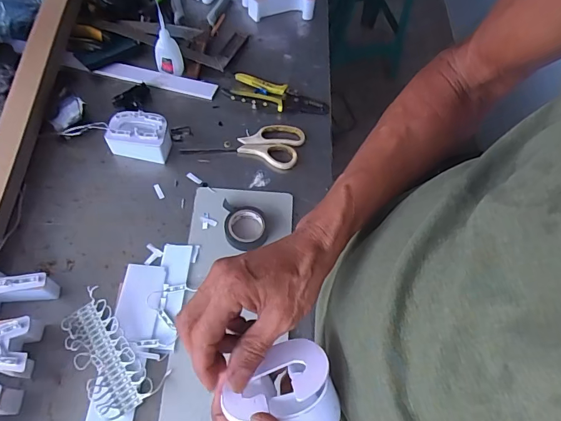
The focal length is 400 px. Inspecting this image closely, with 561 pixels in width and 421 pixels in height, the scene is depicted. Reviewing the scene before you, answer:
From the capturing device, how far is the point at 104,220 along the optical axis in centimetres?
54.9

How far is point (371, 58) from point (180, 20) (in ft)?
4.200

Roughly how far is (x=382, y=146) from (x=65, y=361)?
0.427 metres

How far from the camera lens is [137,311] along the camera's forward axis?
1.598ft

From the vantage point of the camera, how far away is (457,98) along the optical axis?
373mm

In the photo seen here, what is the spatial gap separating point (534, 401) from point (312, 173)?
17.31 inches

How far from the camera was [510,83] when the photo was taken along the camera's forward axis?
0.366 m

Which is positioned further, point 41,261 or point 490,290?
point 41,261

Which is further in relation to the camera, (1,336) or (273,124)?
(273,124)

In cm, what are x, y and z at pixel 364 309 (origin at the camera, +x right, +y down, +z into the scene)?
(6.3, 7.4, 30.3)

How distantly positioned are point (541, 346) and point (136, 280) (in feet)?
1.433

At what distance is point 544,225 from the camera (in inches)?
8.43

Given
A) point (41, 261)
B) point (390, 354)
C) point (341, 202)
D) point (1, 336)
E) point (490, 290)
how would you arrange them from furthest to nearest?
1. point (41, 261)
2. point (1, 336)
3. point (341, 202)
4. point (390, 354)
5. point (490, 290)

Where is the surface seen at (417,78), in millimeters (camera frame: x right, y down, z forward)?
(130, -125, 381)

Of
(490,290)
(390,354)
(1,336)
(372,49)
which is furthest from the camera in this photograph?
(372,49)

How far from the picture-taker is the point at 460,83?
1.213 feet

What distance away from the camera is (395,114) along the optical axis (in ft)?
1.232

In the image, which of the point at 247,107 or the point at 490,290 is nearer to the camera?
the point at 490,290

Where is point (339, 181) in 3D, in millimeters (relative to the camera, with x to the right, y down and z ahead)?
(52, -26, 356)

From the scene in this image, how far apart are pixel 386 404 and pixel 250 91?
0.529 meters

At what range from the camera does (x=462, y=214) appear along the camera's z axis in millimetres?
287

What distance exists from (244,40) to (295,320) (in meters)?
0.579

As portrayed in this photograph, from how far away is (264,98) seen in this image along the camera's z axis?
662 millimetres
